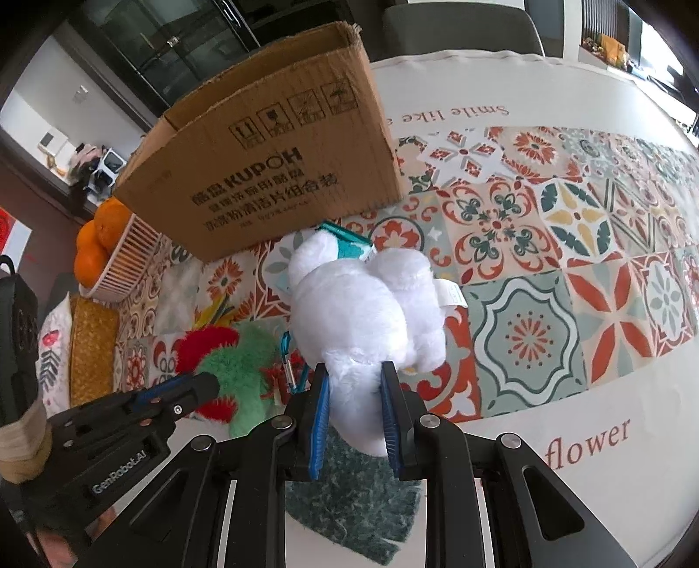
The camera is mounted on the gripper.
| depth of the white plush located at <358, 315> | 11.6 centimeters |
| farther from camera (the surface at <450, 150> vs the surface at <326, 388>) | The surface at <450, 150> |
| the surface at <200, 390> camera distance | 13.3 centimeters |
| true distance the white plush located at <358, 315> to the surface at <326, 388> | 3.4 centimeters |
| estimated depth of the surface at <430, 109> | 27.5 centimeters |
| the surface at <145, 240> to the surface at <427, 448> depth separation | 25.1 centimeters |
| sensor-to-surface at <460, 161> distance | 23.4 centimeters |
